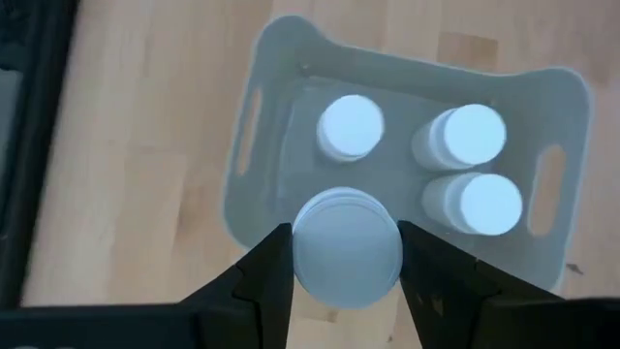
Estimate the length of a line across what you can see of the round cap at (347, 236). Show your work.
Real size ≈ 4.0 cm
Edge pixels: (347, 187), (347, 307)
Apparent size = 307 − 187 = 120 px
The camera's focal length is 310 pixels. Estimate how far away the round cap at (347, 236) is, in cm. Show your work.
Depth = focal length × real size / apparent size = 310 × 4.0 / 120 = 10.3 cm
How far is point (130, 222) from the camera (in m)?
0.263
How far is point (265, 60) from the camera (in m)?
0.198
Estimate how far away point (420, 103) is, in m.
0.262
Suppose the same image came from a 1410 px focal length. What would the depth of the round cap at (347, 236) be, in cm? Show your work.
Depth = focal length × real size / apparent size = 1410 × 4.0 / 120 = 47.0 cm
